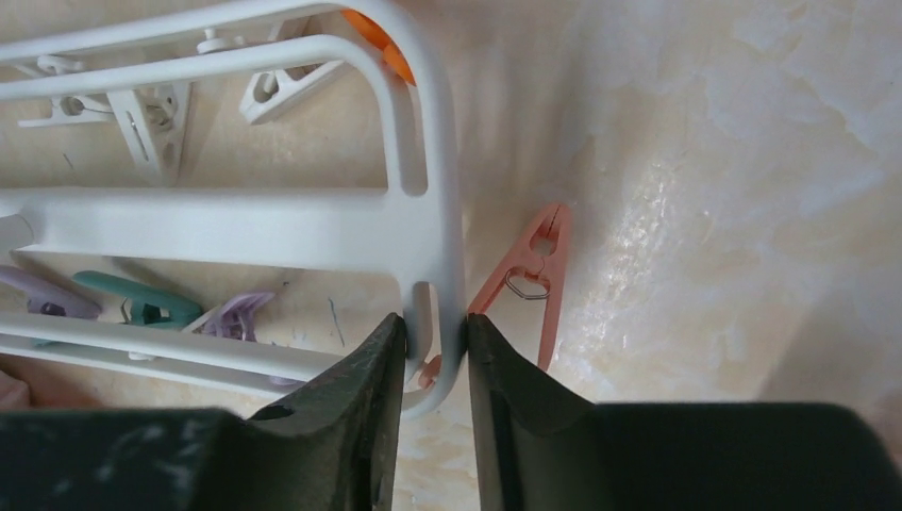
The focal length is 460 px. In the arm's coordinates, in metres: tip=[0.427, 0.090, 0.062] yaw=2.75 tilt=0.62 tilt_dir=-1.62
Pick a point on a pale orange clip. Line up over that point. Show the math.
Pale orange clip: at (531, 265)
Spot straight below the gripper: (439, 322)
Error right in the image: about 0.027 m
Error up in the image: about 0.013 m
Image right, in the arm's axes = (cos(yaw), sin(yaw)) = (cos(2.75), sin(2.75)) = (-0.924, 0.382)
Image up, in the arm's axes = (-sin(yaw), cos(yaw)) = (-0.382, -0.924)
Move = error right * image right + error up * image up = 0.027 * (-0.924, 0.382) + 0.013 * (-0.382, -0.924) = (-0.030, -0.002) m
New position = tip + move = (0.427, 0.090) + (-0.030, -0.002) = (0.397, 0.088) m
Distance to move = sqrt((-0.030)^2 + (-0.002)^2) = 0.030 m
Lined up already (within 0.02 m)? 0.030 >= 0.02, so no
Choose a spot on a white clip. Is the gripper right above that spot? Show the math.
White clip: at (277, 89)
Spot straight below the gripper: (439, 322)
Error right in the image: about -0.074 m
Error up in the image: about 0.074 m
Image right, in the arm's axes = (cos(yaw), sin(yaw)) = (cos(2.75), sin(2.75)) = (-0.924, 0.382)
Image up, in the arm's axes = (-sin(yaw), cos(yaw)) = (-0.382, -0.924)
Move = error right * image right + error up * image up = -0.074 * (-0.924, 0.382) + 0.074 * (-0.382, -0.924) = (0.040, -0.097) m
New position = tip + move = (0.427, 0.090) + (0.040, -0.097) = (0.467, -0.007) m
Distance to move = sqrt(0.040^2 + (-0.097)^2) = 0.105 m
Lined up (within 0.02 m)? 0.105 >= 0.02, so no
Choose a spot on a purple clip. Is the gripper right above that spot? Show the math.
Purple clip: at (51, 300)
Spot straight below the gripper: (439, 322)
Error right in the image: about -0.230 m
Error up in the image: about -0.032 m (measured parallel to the ground, though from here the point appears above the landing spot)
Image right, in the arm's axes = (cos(yaw), sin(yaw)) = (cos(2.75), sin(2.75)) = (-0.924, 0.382)
Image up, in the arm's axes = (-sin(yaw), cos(yaw)) = (-0.382, -0.924)
Move = error right * image right + error up * image up = -0.230 * (-0.924, 0.382) + (-0.032) * (-0.382, -0.924) = (0.225, -0.058) m
New position = tip + move = (0.427, 0.090) + (0.225, -0.058) = (0.652, 0.032) m
Distance to move = sqrt(0.225^2 + (-0.058)^2) = 0.232 m
Lined up (within 0.02 m)? 0.232 >= 0.02, so no
